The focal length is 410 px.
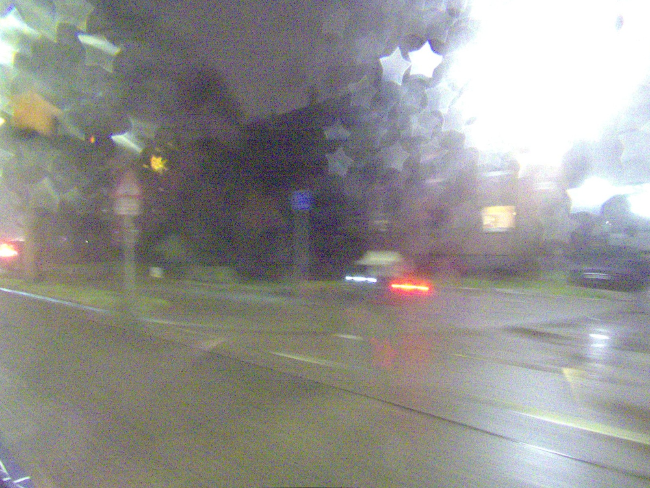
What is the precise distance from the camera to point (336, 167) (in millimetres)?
14769

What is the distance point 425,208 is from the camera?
2308 centimetres

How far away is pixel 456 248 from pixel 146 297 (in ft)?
51.3

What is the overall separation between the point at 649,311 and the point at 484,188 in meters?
11.9

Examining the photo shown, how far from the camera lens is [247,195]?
14.2 m

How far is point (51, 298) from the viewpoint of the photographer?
12887 mm

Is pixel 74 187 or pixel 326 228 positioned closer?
pixel 326 228

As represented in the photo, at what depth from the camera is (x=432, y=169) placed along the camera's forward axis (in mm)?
27304

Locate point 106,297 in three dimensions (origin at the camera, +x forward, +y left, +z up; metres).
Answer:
(12.45, 6.84, -1.62)

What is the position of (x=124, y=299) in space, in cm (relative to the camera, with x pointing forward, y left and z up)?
(1162, 584, -158)

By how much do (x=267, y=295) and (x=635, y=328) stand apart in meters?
8.74

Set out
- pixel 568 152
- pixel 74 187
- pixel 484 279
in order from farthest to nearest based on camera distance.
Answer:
pixel 74 187 > pixel 568 152 > pixel 484 279

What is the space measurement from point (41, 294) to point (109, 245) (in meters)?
32.5

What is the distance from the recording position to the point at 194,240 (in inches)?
692

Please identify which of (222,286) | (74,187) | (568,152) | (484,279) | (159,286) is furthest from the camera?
(74,187)

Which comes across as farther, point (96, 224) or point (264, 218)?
point (96, 224)

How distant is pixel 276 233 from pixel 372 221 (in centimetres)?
408

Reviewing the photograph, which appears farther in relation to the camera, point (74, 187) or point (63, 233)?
point (74, 187)

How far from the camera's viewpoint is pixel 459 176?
21.8 meters

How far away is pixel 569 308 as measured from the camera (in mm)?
10237

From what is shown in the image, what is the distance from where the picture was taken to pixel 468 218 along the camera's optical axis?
2156 cm

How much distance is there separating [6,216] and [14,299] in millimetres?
18128

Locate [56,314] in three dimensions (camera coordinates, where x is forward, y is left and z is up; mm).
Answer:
(10079, 6842, -1732)
